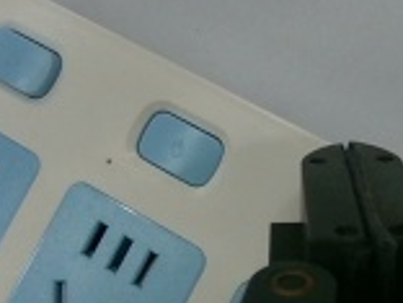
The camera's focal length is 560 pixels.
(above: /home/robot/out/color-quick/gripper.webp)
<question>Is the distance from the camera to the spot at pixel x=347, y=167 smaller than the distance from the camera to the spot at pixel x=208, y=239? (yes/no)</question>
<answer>Yes</answer>
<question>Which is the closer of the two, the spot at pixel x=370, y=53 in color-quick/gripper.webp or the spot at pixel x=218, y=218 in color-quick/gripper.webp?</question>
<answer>spot at pixel x=218, y=218 in color-quick/gripper.webp</answer>
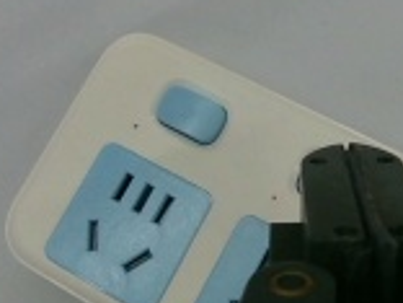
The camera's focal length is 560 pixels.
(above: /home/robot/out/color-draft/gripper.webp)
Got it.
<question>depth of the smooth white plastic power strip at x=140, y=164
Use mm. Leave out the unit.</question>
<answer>152</answer>
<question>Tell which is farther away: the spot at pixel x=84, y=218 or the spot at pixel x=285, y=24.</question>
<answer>spot at pixel x=285, y=24</answer>
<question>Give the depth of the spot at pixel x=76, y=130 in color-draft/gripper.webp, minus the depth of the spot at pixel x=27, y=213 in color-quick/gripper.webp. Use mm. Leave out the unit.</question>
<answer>32</answer>
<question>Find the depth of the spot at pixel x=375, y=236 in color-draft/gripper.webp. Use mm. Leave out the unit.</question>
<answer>77</answer>
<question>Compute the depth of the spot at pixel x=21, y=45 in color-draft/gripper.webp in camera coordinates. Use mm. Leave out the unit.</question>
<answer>206</answer>
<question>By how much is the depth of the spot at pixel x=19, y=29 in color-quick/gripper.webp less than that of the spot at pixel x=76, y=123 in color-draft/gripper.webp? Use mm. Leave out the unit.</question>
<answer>24</answer>
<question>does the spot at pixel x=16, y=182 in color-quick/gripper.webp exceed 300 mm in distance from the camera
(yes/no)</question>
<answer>No</answer>
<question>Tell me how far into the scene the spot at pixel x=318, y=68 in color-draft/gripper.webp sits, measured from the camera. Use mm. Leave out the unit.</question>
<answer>177</answer>
